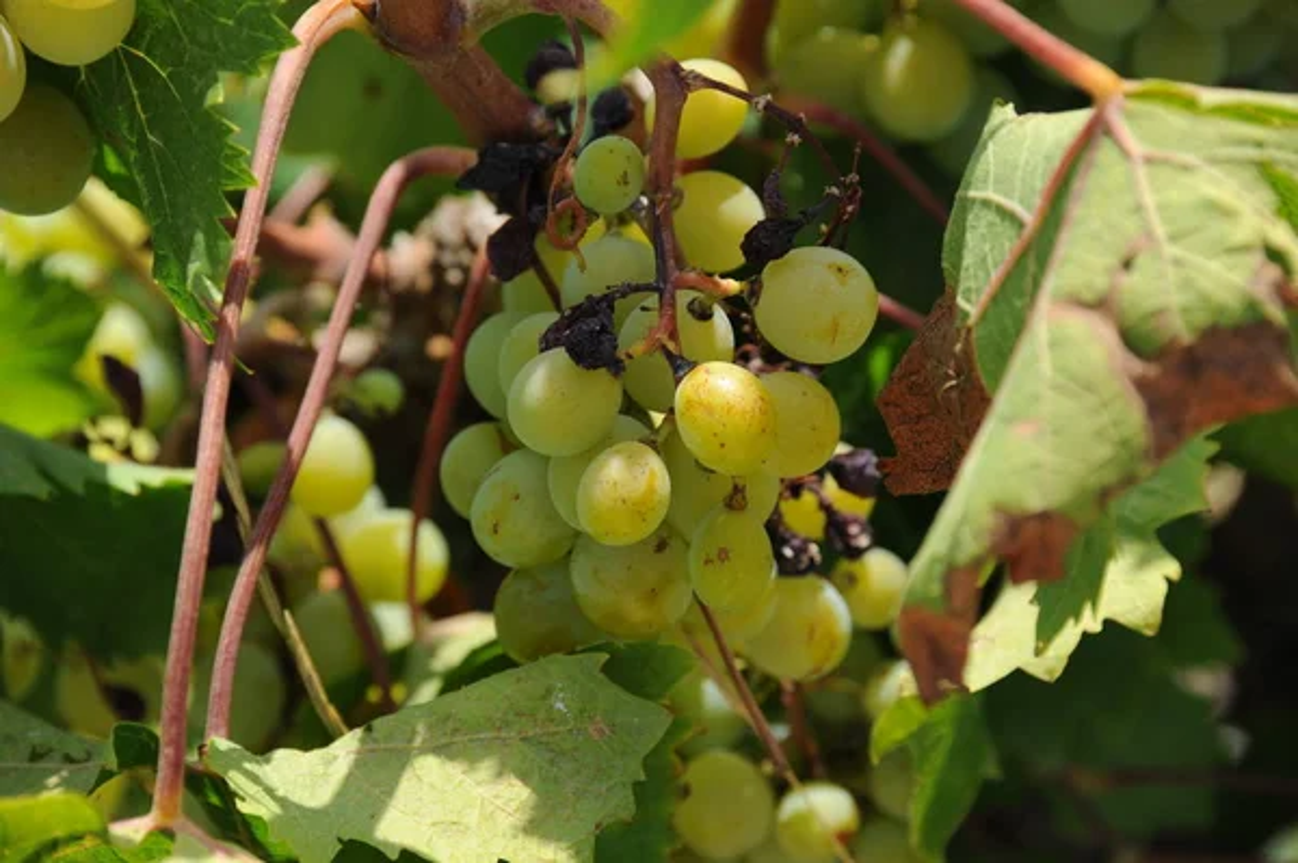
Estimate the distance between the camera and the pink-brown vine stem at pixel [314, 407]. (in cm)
34.0 centimeters.
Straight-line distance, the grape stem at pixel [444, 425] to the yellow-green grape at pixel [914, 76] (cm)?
9.7 centimeters.
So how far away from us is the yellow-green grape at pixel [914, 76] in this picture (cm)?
40.9 centimeters.
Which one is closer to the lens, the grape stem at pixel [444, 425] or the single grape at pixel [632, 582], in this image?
The single grape.
